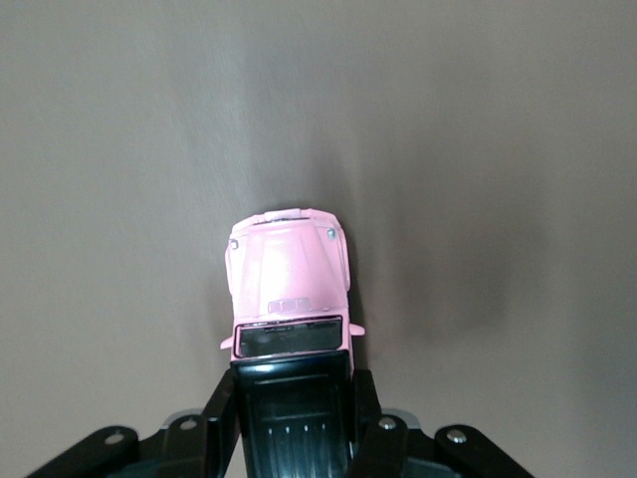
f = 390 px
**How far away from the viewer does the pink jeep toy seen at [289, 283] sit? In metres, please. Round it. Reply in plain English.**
Relative to the camera, the pink jeep toy seen at [289, 283] sits at a depth of 0.16 metres.

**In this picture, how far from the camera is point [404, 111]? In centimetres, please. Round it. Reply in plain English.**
Point [404, 111] sits 17 centimetres from the camera.

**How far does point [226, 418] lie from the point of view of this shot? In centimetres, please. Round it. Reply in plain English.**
The camera sees point [226, 418] at a depth of 13 centimetres.

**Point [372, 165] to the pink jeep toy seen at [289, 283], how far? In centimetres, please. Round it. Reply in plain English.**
The direct distance between point [372, 165] and the pink jeep toy seen at [289, 283] works out to 6 centimetres.

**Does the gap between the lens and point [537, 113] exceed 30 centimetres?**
No.

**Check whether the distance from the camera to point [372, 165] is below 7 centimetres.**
No.

